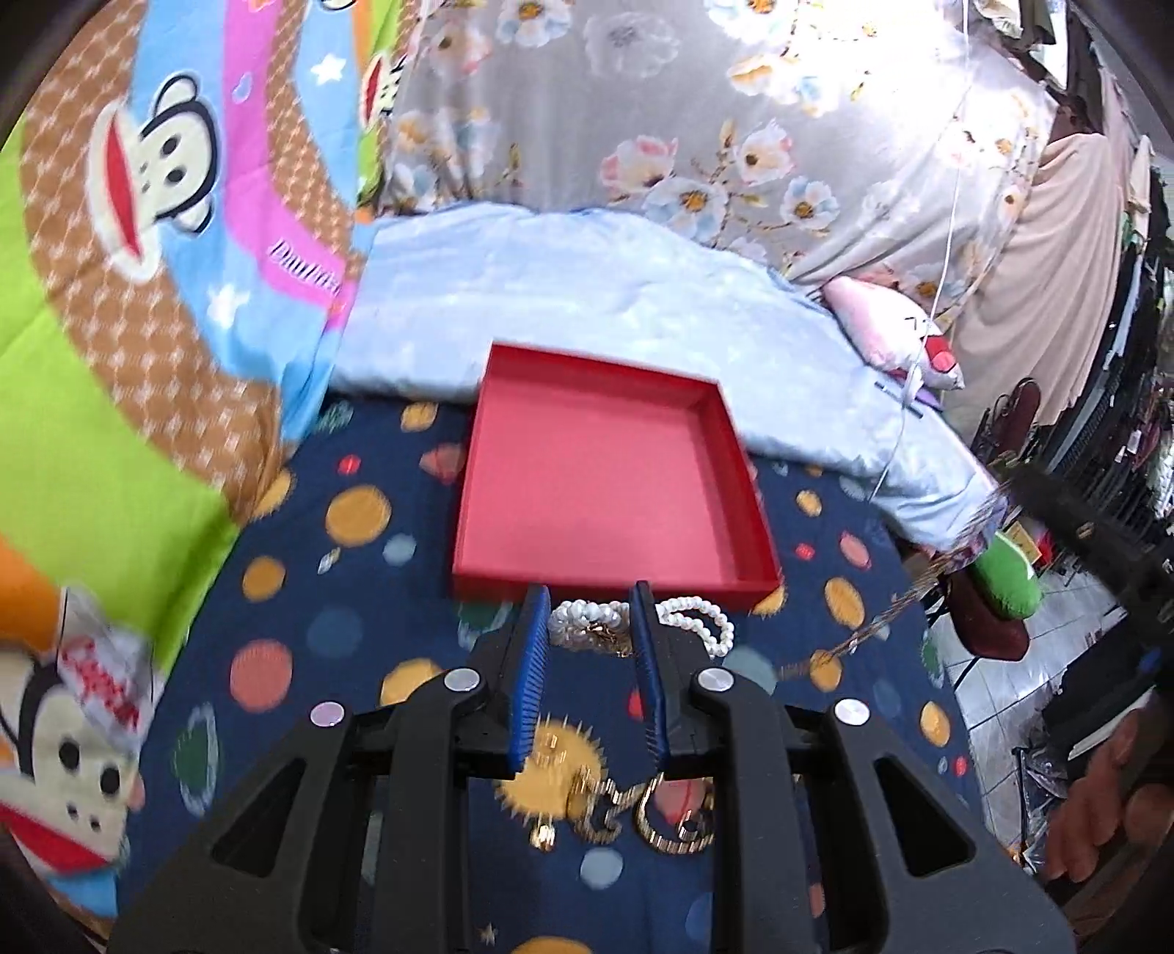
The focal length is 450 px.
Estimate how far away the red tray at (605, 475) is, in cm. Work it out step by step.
Actual span: about 25.0 cm
Edges: (467, 470), (757, 499)
Span in pixels = sqrt((757 - 467)^2 + (499 - 470)^2) = 291 px
Depth = focal length * actual span / span in pixels = 450 * 25.0 / 291 = 38.7 cm
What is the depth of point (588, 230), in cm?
98.4
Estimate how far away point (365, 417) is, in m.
0.416
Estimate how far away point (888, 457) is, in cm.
56.1
